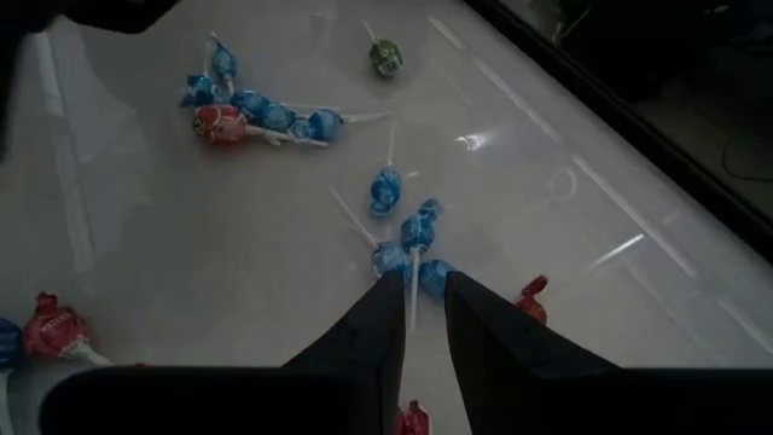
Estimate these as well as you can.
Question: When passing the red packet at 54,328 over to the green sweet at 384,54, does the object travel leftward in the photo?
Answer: no

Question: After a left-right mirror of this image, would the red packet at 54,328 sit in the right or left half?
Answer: right

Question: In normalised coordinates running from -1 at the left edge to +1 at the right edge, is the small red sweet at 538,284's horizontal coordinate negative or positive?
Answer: positive

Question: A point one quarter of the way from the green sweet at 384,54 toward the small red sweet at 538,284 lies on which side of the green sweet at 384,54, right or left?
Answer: right

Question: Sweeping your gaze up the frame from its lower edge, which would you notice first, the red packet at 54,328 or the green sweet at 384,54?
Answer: the red packet

